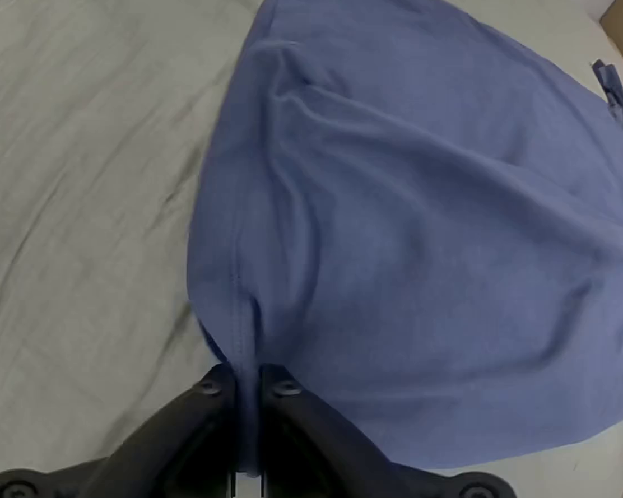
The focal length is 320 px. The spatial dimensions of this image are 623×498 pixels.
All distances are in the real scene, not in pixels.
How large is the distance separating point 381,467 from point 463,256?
11.3 centimetres

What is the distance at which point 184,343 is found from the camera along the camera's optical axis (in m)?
0.110

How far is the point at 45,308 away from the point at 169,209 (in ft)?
0.230

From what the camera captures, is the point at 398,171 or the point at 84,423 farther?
the point at 398,171

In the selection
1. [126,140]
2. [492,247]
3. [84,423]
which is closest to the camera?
[84,423]

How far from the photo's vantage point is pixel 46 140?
4.56 inches

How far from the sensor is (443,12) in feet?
0.670

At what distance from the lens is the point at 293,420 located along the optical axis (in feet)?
0.250

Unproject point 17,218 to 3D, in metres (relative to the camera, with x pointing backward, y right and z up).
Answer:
(-0.103, -0.135, 0.012)

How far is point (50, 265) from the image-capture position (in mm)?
103

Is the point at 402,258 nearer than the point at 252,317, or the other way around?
the point at 252,317

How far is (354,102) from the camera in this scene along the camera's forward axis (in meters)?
0.148

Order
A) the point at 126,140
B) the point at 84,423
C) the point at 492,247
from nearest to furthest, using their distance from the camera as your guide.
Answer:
1. the point at 84,423
2. the point at 126,140
3. the point at 492,247

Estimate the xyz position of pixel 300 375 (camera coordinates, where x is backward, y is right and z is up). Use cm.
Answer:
(-12.0, -0.3, -5.0)

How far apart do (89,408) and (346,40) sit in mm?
230

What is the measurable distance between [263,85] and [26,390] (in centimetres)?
18.0

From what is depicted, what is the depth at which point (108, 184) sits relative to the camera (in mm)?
118

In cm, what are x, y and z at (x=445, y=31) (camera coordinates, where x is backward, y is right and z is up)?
(-19.6, 11.1, 16.1)

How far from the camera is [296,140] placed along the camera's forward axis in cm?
13.9

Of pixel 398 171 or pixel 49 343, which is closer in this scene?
pixel 49 343

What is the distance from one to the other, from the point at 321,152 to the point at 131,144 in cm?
8.9

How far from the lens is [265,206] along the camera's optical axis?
0.422ft

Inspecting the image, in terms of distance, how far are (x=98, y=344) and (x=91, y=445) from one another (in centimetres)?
4.4
